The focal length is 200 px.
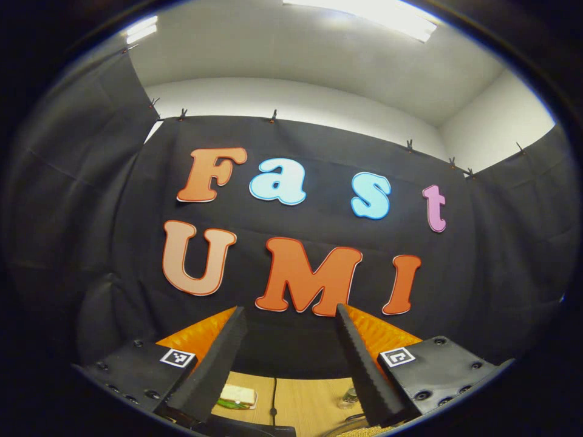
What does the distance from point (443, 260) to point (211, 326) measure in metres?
1.03

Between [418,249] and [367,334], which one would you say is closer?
[367,334]

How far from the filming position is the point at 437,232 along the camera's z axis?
2.500ft

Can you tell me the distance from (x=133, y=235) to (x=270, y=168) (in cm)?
74.6

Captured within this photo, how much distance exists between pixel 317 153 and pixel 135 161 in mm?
923

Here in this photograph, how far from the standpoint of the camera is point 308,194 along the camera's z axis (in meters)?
0.80

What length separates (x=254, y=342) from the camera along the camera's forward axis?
631 millimetres

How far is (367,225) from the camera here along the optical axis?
763mm

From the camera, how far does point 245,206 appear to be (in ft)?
2.53

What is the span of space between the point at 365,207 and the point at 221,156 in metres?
0.70

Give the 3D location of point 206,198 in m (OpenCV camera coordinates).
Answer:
(-0.358, -0.099, 0.764)

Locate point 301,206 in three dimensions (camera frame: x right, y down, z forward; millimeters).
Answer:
(41, -54, 781)

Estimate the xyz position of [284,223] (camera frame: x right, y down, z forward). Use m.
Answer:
(-0.027, 0.020, 0.757)

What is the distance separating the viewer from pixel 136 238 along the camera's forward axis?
0.70 metres

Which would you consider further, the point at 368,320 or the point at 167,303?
the point at 167,303

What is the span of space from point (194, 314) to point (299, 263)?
1.723ft

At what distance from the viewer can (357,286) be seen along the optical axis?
2.256ft

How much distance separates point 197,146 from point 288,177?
50.3cm

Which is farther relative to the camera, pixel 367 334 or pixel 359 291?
pixel 359 291

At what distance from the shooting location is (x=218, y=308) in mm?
674

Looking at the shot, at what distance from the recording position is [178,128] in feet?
2.77
